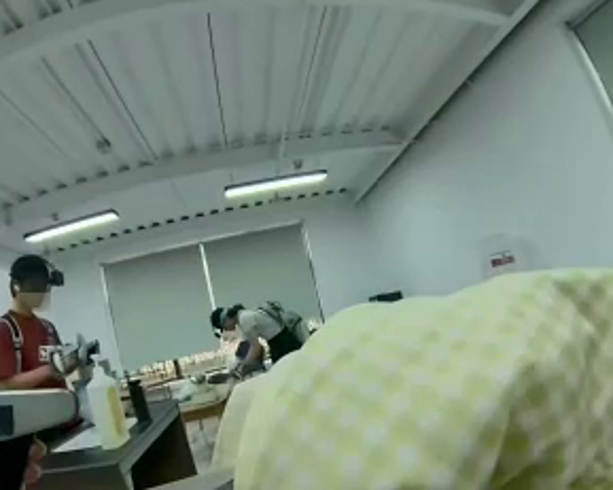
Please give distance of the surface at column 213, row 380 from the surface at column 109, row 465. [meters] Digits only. 3.84
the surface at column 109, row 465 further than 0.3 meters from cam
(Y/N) Y.
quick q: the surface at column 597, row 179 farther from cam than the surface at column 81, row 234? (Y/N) N.
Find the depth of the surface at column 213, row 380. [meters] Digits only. 4.22
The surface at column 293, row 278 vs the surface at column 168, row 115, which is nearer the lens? surface at column 168, row 115
